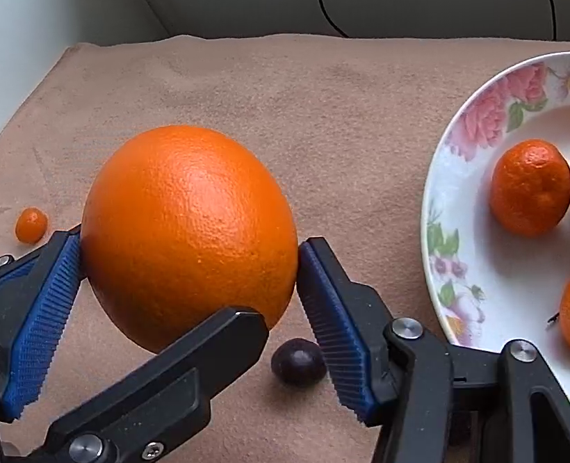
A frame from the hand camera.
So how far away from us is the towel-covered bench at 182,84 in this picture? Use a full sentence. The range from the camera to the towel-covered bench at 182,84 is 31.5 centimetres.
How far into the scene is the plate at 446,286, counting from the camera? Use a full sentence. The z-distance from the camera to the plate at 446,286 is 16.4 centimetres.
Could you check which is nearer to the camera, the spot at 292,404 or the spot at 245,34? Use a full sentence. Of the spot at 292,404 and the spot at 245,34, the shallower in depth is the spot at 292,404.
